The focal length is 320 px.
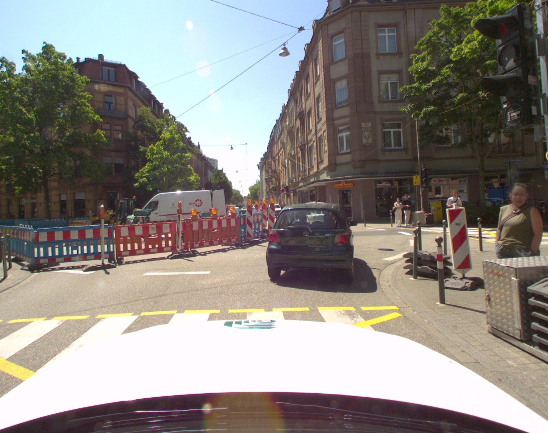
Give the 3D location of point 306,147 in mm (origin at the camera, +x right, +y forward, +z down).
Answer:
(3308, 33422, -7162)

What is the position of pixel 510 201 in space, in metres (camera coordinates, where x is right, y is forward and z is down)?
(2.89, 4.21, -0.19)

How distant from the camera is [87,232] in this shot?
8781mm

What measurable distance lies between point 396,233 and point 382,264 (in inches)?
270

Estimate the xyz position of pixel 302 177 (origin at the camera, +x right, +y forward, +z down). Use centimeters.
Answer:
(296, 3517, -425)

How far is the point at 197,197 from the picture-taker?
20.6 m

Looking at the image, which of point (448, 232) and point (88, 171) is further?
point (88, 171)

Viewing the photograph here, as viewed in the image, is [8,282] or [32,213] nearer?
[8,282]

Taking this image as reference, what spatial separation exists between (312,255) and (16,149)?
93.9 feet

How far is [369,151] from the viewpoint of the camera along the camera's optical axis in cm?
2332

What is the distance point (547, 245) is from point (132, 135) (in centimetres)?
3551

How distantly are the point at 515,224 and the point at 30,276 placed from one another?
953 cm

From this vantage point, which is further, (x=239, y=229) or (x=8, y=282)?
(x=239, y=229)

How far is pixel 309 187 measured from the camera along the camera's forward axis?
3313 centimetres

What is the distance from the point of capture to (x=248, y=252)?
32.2 ft

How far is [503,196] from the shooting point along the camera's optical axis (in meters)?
4.20

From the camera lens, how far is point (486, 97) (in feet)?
11.3

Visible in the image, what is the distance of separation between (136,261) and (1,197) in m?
44.1

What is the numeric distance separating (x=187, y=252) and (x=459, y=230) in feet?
22.6

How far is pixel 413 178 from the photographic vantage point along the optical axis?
21.0 meters

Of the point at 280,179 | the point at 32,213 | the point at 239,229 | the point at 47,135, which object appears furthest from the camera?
the point at 280,179

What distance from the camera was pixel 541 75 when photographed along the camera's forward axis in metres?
3.09

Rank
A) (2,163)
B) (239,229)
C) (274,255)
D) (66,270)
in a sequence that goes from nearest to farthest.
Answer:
1. (274,255)
2. (66,270)
3. (239,229)
4. (2,163)
